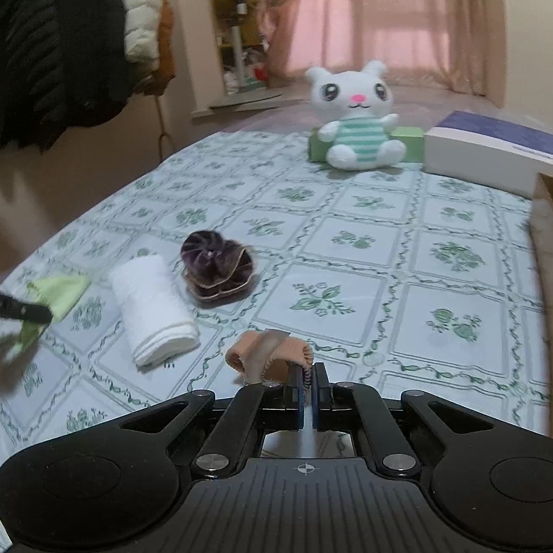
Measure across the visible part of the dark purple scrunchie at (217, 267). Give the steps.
Physical span ≈ 5.7 cm
Edges: (183, 270), (253, 259)
Span in pixels = √((253 − 183)² + (270 − 259)²) = 71 px
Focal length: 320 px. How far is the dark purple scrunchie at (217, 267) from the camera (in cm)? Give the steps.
Depth = focal length × physical span ÷ span in pixels = 320 × 5.7 ÷ 71 = 25.7 cm
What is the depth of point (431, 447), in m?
0.070
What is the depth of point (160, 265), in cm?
26.0
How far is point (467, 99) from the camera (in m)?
1.159
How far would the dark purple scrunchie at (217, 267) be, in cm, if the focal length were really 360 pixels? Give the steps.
Depth = focal length × physical span ÷ span in pixels = 360 × 5.7 ÷ 71 = 28.9 cm
